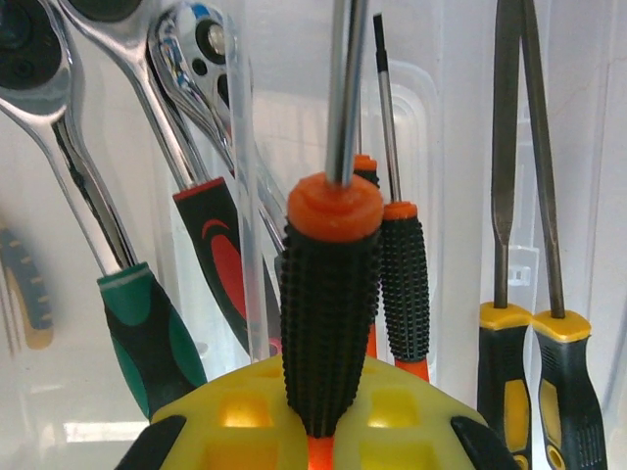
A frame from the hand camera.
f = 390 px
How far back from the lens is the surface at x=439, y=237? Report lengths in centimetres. 23.7 cm
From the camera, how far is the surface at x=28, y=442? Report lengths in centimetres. 20.4 cm
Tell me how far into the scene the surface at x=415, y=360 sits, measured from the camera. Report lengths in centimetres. 11.3 cm
